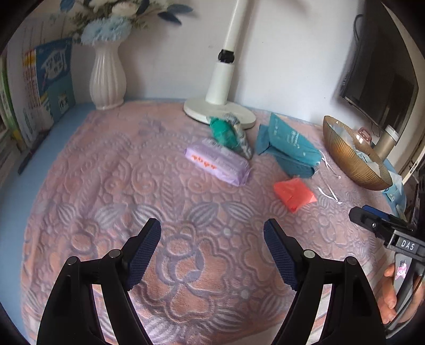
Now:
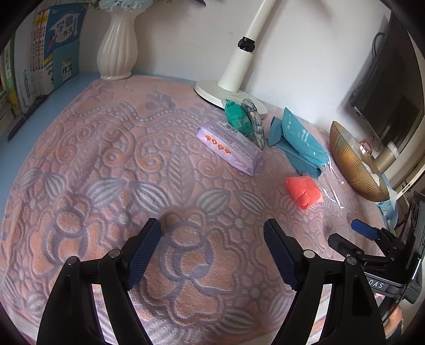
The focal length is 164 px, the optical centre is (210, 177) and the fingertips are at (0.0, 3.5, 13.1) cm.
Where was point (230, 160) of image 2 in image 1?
[217, 174]
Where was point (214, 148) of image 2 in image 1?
[201, 165]
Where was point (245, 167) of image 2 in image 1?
[232, 180]
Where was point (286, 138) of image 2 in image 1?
[273, 144]
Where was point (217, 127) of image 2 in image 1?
[202, 146]
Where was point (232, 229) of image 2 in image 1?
[221, 237]
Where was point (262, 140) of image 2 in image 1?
[249, 150]
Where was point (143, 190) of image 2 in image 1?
[140, 210]
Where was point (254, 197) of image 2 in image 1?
[241, 207]
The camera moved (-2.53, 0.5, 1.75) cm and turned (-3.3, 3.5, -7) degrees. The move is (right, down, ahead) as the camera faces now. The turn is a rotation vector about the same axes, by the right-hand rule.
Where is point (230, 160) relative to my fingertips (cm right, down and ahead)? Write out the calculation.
Same point in image 1: (217, 174)
Lens distortion: small
Without the rotation = (217, 174) rotated by (3.3, -3.5, 7) degrees = (208, 165)
Shift in x = 208 − 230 = -22 px
Pixels from centre = 208 − 210 = -2 px
Depth = (focal length × move right − pixels from centre × move ahead) / shift = (164 × (-2.53) − (-2) × 1.75) / (-22) = (-414.92 − (-3.5)) / (-22) = -411.42 / (-22) = 18.7 cm
Right of the camera = (x − centre x) × depth / focal length = (230 − 210) × 18.7 / 164 = 2.3 cm
Down from the camera = (y − centre y) × depth / focal length = (160 − 177) × 18.7 / 164 = -1.9 cm
From the fingertips = (right, down, depth) − fingertips = (2.3, -1.9, 18.7) − (0.0, 3.5, 13.1) = (2.3, -5.4, 5.6) cm
Would closing now pinch that exact spot? no
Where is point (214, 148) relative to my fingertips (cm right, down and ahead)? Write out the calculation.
Same point in image 1: (201, 165)
Lens distortion: small
Without the rotation = (201, 165) rotated by (3.3, -3.5, 7) degrees = (193, 154)
Shift in x = 193 − 214 = -21 px
Pixels from centre = 193 − 210 = -17 px
Depth = (focal length × move right − pixels from centre × move ahead) / shift = (164 × (-2.53) − (-17) × 1.75) / (-21) = (-414.92 − (-29.75)) / (-21) = -385.17 / (-21) = 18.3 cm
Right of the camera = (x − centre x) × depth / focal length = (214 − 210) × 18.3 / 164 = 0.4 cm
Down from the camera = (y − centre y) × depth / focal length = (148 − 177) × 18.3 / 164 = -3.2 cm
From the fingertips = (right, down, depth) − fingertips = (0.4, -3.2, 18.3) − (0.0, 3.5, 13.1) = (0.4, -6.7, 5.2) cm
Would closing now pinch that exact spot? no
